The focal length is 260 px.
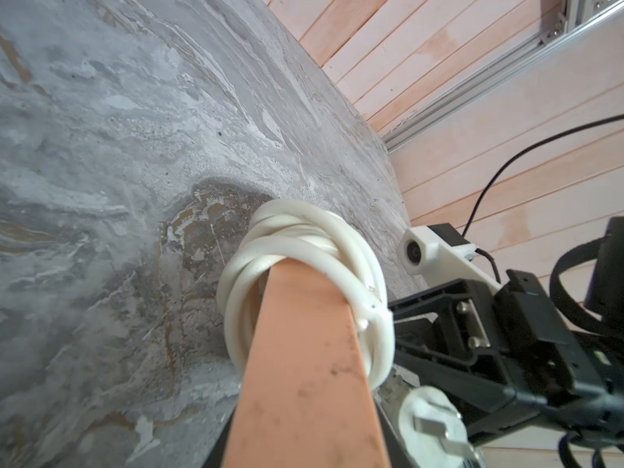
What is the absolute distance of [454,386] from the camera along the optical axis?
0.133 metres

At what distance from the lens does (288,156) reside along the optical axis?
258 mm

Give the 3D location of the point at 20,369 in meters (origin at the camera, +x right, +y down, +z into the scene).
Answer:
(-0.096, 0.042, 0.082)

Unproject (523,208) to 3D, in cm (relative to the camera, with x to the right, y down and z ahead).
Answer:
(39.6, -4.4, 50.4)

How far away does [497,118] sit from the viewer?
1.800 feet

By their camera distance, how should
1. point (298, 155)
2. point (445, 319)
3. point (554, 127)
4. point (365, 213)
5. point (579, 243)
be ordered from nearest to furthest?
point (445, 319)
point (298, 155)
point (365, 213)
point (579, 243)
point (554, 127)

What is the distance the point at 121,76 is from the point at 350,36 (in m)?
0.428

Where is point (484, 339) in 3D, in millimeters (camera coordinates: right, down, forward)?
(90, 52, 139)

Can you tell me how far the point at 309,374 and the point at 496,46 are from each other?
0.706m

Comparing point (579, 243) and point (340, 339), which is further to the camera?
point (579, 243)

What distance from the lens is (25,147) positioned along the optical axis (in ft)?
0.338

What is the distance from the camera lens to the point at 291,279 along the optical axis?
0.096 m

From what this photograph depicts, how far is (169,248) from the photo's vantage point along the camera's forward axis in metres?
0.135

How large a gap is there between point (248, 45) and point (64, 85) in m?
0.197

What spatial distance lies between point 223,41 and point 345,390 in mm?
281

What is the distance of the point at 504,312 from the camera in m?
0.147

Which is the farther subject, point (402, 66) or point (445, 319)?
point (402, 66)

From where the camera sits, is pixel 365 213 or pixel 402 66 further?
pixel 402 66

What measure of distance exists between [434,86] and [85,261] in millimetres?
671

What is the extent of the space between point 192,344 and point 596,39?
781 millimetres

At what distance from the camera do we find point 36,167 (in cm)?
10.4

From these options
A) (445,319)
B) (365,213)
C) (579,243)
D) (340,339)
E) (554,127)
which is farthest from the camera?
(554,127)

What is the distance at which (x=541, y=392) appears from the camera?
0.124 meters
